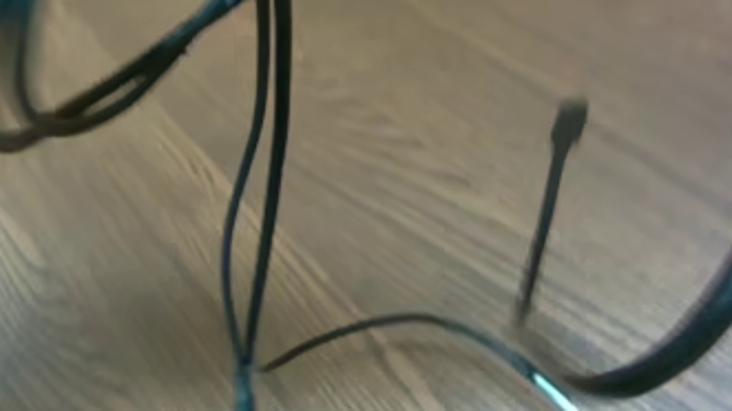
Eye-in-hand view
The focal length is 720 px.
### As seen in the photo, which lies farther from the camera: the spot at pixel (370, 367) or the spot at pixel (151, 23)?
The spot at pixel (151, 23) sits farther back.

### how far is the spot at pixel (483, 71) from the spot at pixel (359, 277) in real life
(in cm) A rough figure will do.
Best guess: 19 cm.

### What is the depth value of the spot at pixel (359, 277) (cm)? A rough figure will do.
51 cm.

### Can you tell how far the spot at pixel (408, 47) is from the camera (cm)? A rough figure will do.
60 cm, roughly.

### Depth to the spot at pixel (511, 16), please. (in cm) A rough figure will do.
Approximately 60 cm.

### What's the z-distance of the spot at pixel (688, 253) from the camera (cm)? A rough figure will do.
The depth is 48 cm.

